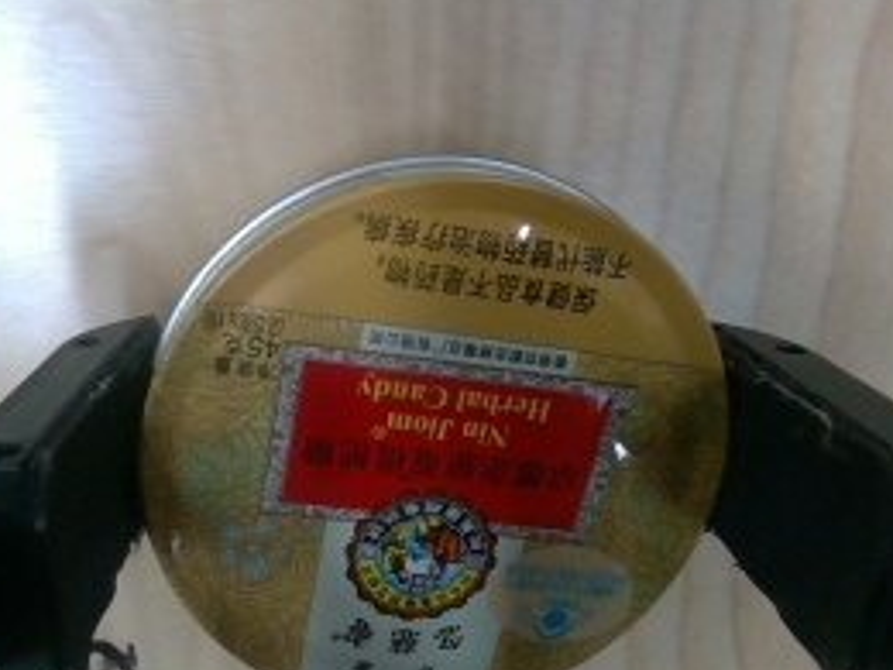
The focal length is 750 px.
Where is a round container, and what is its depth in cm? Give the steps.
Pixel: (434, 420)
Edges: (145, 434), (722, 434)
Apparent span = 722 − 145 = 577 px
True span ≈ 6.4 cm
Distance = focal length × true span / apparent span = 750 × 6.4 / 577 = 8.3 cm
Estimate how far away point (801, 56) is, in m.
0.11
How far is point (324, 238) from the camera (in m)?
0.07
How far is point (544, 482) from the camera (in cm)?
8.3
